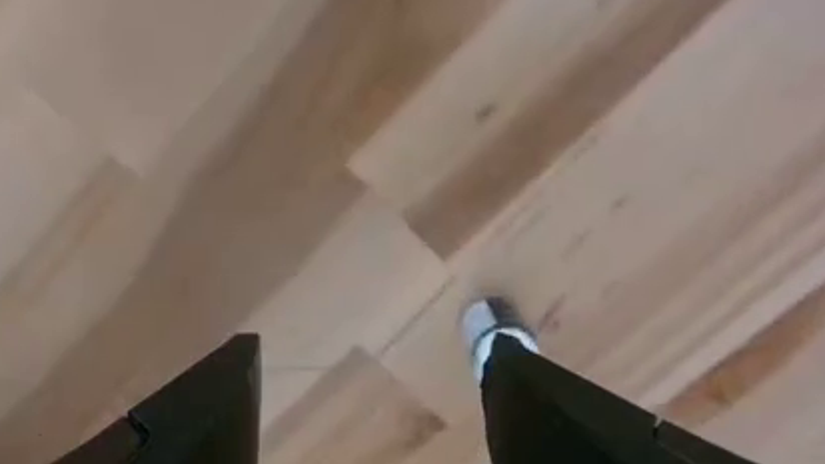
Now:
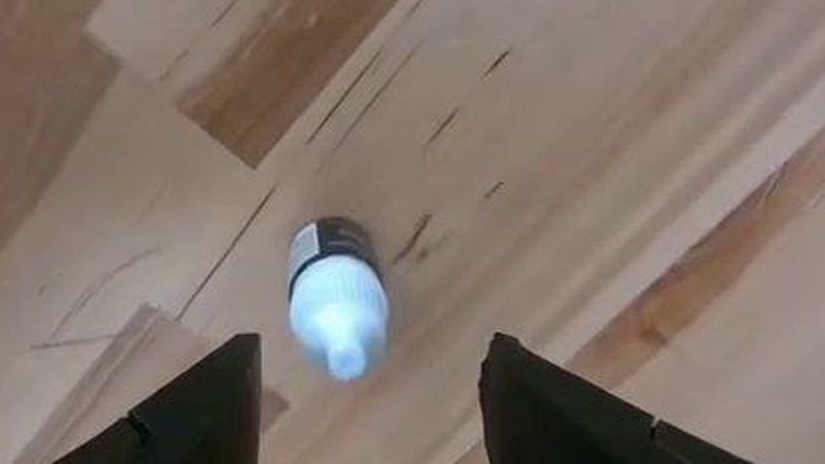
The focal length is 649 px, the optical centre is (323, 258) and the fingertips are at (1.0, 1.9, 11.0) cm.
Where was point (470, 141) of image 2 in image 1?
[595, 254]
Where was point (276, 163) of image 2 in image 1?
[460, 259]
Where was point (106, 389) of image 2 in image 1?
[318, 404]
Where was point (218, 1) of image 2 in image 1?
[435, 154]
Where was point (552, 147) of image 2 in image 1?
[653, 260]
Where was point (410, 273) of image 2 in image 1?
[548, 337]
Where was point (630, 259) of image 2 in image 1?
[706, 341]
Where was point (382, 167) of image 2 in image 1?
[533, 266]
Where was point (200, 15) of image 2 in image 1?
[422, 161]
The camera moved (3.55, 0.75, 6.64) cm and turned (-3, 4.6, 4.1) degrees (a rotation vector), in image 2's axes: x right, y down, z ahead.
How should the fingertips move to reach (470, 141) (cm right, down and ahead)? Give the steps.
Same point in image 1: (595, 254)
Lens distortion: small
Without the rotation = (595, 254) rotated by (3, -4.6, -4.1) degrees = (534, 204)
Disparity in x = 534 − 470 = 64 px
Pixels from centre = 534 − 323 = 211 px
Depth = (focal length × move right − pixels from centre × move ahead) / disparity = (649 × 3.55 − 211 × 6.64) / 64 = (2303.95 − 1401.04) / 64 = 902.91 / 64 = 14.1 cm
Right of the camera = (x − centre x) × depth / focal length = (470 − 323) × 14.1 / 649 = 3.2 cm
Down from the camera = (y − centre y) × depth / focal length = (141 − 258) × 14.1 / 649 = -2.5 cm
From the fingertips = (right, down, depth) − fingertips = (3.2, -2.5, 14.1) − (1.0, 1.9, 11.0) = (2.2, -4.4, 3.1) cm
Would closing now pinch that exact spot? no
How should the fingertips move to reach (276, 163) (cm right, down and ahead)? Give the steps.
Same point in image 1: (460, 259)
Lens distortion: small
Without the rotation = (460, 259) rotated by (3, -4.6, -4.1) degrees = (405, 217)
Disparity in x = 405 − 276 = 129 px
Pixels from centre = 405 − 323 = 82 px
Depth = (focal length × move right − pixels from centre × move ahead) / disparity = (649 × 3.55 − 82 × 6.64) / 129 = (2303.95 − 544.48) / 129 = 1759.47 / 129 = 13.6 cm
Right of the camera = (x − centre x) × depth / focal length = (276 − 323) × 13.6 / 649 = -1.0 cm
Down from the camera = (y − centre y) × depth / focal length = (163 − 258) × 13.6 / 649 = -2.0 cm
From the fingertips = (right, down, depth) − fingertips = (-1.0, -2.0, 13.6) − (1.0, 1.9, 11.0) = (-2.0, -3.9, 2.6) cm
Would closing now pinch that exact spot? no
